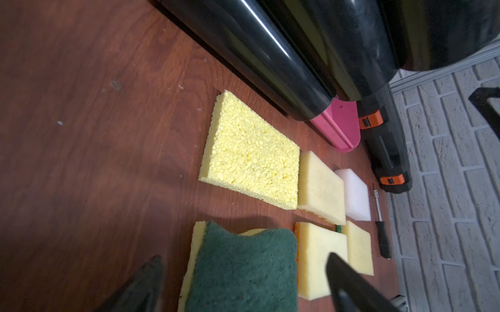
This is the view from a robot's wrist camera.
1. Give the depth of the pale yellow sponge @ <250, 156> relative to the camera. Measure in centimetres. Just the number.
16
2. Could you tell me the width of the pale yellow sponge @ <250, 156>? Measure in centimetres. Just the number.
8
